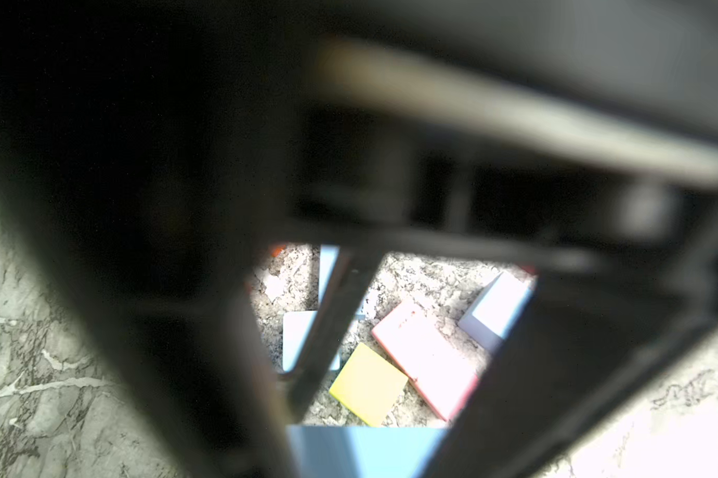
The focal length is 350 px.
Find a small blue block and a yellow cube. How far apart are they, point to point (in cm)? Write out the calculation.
Small blue block: at (490, 318), depth: about 17.9 cm
Yellow cube: at (368, 385), depth: about 17.6 cm
Difference across the image: about 7.0 cm
Depth difference = 17.9 - 17.6 = 0.3 cm
Total distance = sqrt(difference across the image^2 + depth difference^2) = sqrt(7.0^2 + 0.3^2) = 7.0 cm
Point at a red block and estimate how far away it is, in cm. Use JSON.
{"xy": [444, 376], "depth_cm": 18.5}
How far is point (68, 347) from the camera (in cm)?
21.7
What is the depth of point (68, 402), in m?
0.21
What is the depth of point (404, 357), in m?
0.19
